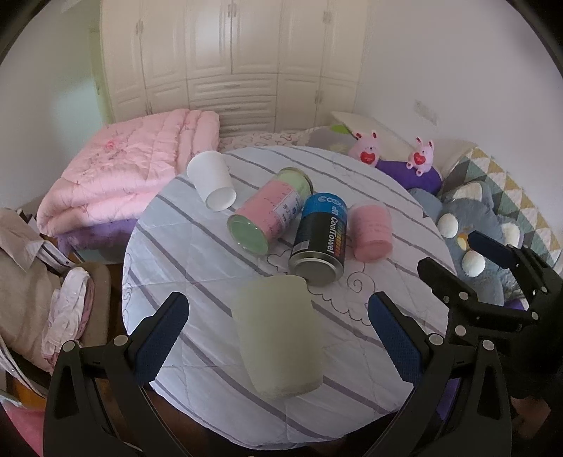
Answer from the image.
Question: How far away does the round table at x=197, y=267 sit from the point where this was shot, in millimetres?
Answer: about 267 millimetres

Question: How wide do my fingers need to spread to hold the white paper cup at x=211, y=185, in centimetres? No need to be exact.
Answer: about 6 centimetres

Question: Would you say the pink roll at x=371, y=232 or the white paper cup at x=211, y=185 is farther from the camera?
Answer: the white paper cup

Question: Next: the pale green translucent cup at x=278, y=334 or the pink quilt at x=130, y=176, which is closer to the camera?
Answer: the pale green translucent cup

